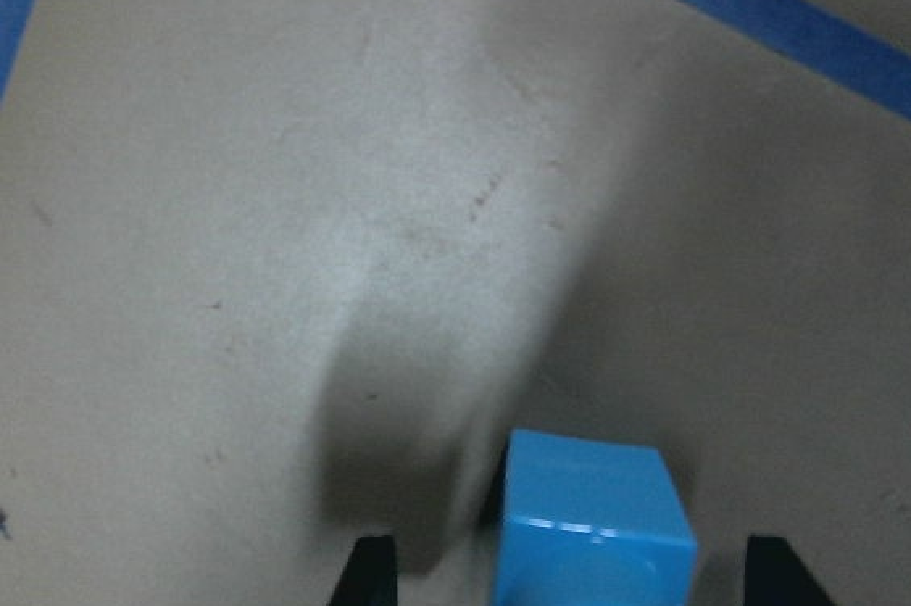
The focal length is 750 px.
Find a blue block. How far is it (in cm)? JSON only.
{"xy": [597, 556], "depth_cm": 12.0}
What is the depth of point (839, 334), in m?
0.15
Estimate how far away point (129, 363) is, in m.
0.15
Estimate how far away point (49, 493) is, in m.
0.16
